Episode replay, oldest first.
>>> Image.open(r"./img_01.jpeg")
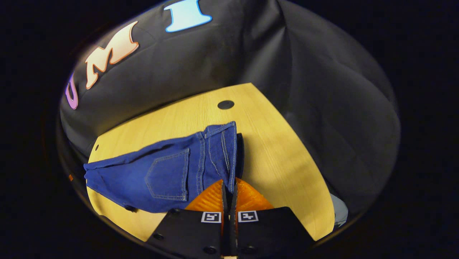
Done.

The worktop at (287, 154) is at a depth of 21.3 centimeters.
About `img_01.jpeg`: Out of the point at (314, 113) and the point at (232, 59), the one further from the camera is the point at (314, 113).
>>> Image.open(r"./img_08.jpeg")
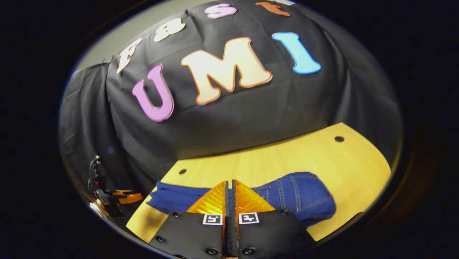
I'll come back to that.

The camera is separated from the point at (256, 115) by 40.0 centimeters.
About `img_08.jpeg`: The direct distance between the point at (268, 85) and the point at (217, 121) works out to 23.7 centimeters.
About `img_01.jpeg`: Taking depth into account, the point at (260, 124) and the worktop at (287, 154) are 10.4 centimeters apart.
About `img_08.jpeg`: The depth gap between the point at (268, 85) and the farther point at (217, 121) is 8.3 centimeters.
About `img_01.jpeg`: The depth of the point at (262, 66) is 33.6 centimeters.
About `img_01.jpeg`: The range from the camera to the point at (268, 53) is 29.8 centimeters.
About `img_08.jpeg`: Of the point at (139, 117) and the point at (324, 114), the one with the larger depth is the point at (139, 117).
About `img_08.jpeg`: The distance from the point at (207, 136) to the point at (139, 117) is 37.0 centimeters.
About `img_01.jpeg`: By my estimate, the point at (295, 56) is 32.3 centimeters from the camera.
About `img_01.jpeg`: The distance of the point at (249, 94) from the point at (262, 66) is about 13.3 centimeters.
